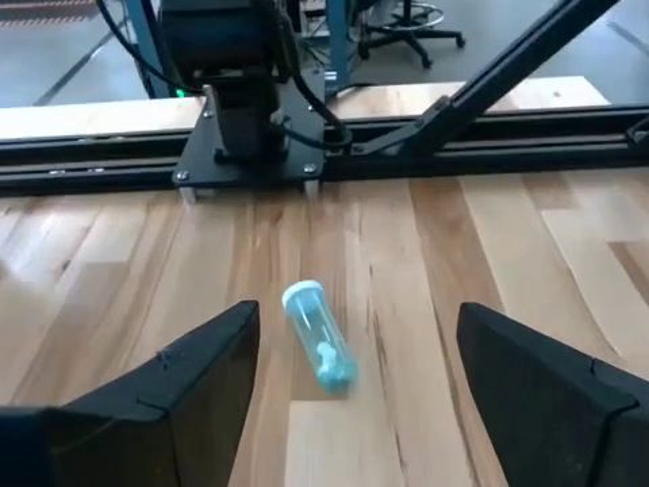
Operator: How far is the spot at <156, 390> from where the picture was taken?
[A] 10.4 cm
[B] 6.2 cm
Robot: [B]
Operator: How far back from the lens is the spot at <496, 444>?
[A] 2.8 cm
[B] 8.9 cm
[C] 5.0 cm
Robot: [B]
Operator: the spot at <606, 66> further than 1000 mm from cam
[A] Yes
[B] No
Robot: [A]
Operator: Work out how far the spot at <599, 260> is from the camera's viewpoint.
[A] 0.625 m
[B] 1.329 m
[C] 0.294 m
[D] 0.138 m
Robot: [C]
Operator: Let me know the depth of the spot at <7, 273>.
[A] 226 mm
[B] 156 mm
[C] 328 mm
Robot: [C]
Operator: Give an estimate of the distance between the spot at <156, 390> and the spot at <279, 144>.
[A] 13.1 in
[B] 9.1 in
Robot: [A]
